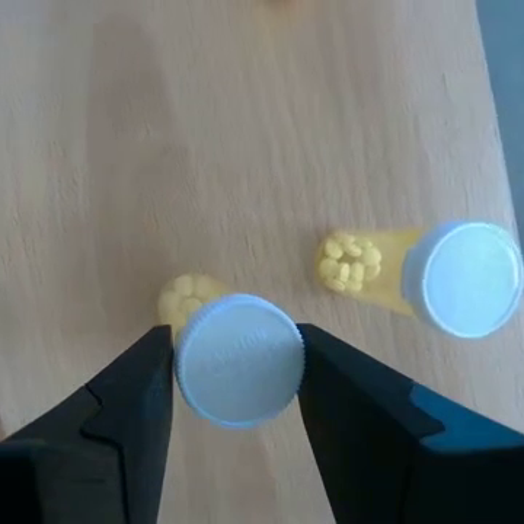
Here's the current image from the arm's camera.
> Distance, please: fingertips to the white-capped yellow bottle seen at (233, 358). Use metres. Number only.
0.014
